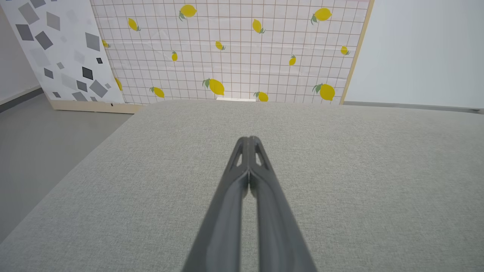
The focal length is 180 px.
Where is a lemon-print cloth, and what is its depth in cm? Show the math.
Location: (264, 52)
Endpoints: (107, 52), (355, 52)
Apparent span = 355 − 107 = 248 px
True span ≈ 122.4 cm
Depth = focal length × true span ÷ apparent span = 180 × 122.4 ÷ 248 = 88.8 cm
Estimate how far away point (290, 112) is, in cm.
43.1
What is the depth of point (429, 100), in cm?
107.0
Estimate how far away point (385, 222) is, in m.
0.211
